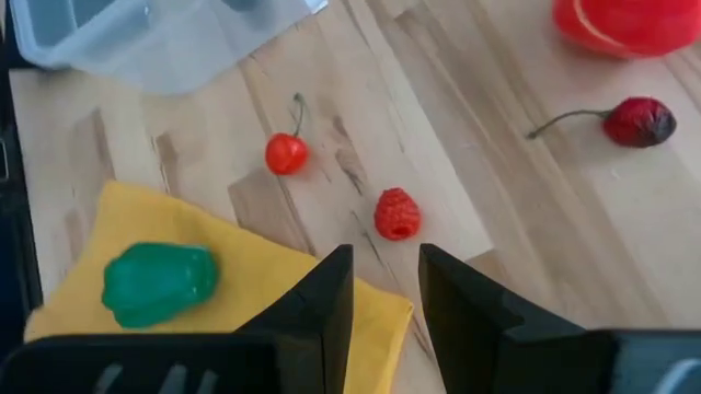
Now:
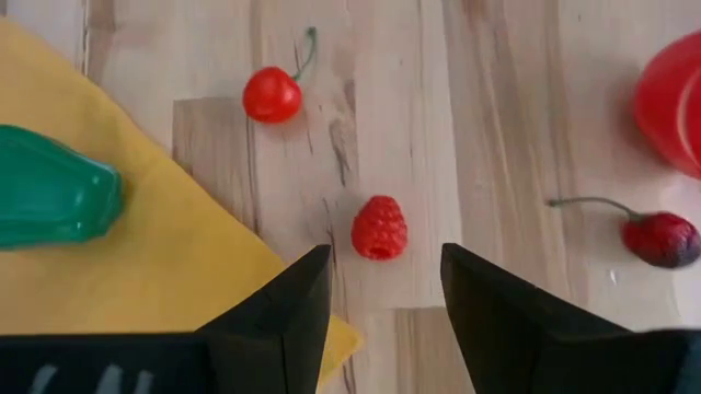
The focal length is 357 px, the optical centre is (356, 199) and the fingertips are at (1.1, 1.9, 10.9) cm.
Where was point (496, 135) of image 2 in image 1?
[463, 104]
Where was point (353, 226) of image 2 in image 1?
[374, 220]
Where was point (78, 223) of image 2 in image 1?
[193, 288]
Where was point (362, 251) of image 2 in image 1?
[388, 236]
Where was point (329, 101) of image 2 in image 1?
[327, 138]
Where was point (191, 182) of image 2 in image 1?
[255, 236]
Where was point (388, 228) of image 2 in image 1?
[397, 210]
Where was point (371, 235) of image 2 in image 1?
[387, 221]
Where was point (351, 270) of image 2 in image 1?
[390, 256]
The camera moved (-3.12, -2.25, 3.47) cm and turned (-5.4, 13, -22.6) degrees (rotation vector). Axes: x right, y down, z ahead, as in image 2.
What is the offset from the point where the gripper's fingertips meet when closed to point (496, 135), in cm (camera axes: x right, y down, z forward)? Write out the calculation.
In image 1: (463, 104)
Lens distortion: small
Without the rotation = (463, 104) rotated by (5.4, -13, 22.6) degrees = (416, 106)
Parallax in x = 416 - 496 = -80 px
Pixels from centre = 416 - 356 = 60 px
Depth = (focal length × move right - pixels from centre × move ahead) / parallax = (357 × (-3.12) - 60 × 3.47) / (-80) = (-1113.84 - 208.2) / (-80) = -1322.04 / (-80) = 16.5 cm
Right of the camera = (x - centre x) × depth / focal length = (496 - 356) × 16.5 / 357 = 6.5 cm
Down from the camera = (y - centre y) × depth / focal length = (135 - 199) × 16.5 / 357 = -3.0 cm
Offset = (right, down, depth) - fingertips = (6.5, -3.0, 16.5) - (1.1, 1.9, 10.9) = (5.4, -4.9, 5.6) cm
Between the fingers? no
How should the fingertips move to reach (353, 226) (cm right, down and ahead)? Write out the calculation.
In image 1: (374, 220)
Lens distortion: small
Without the rotation = (374, 220) rotated by (5.4, -13, 22.6) degrees = (291, 176)
Parallax in x = 291 - 353 = -62 px
Pixels from centre = 291 - 356 = -65 px
Depth = (focal length × move right - pixels from centre × move ahead) / parallax = (357 × (-3.12) - (-65) × 3.47) / (-62) = (-1113.84 - (-225.55)) / (-62) = -888.29 / (-62) = 14.3 cm
Right of the camera = (x - centre x) × depth / focal length = (353 - 356) × 14.3 / 357 = -0.1 cm
Down from the camera = (y - centre y) × depth / focal length = (226 - 199) × 14.3 / 357 = 1.1 cm
Offset = (right, down, depth) - fingertips = (-0.1, 1.1, 14.3) - (1.1, 1.9, 10.9) = (-1.2, -0.8, 3.4) cm
Between the fingers? no
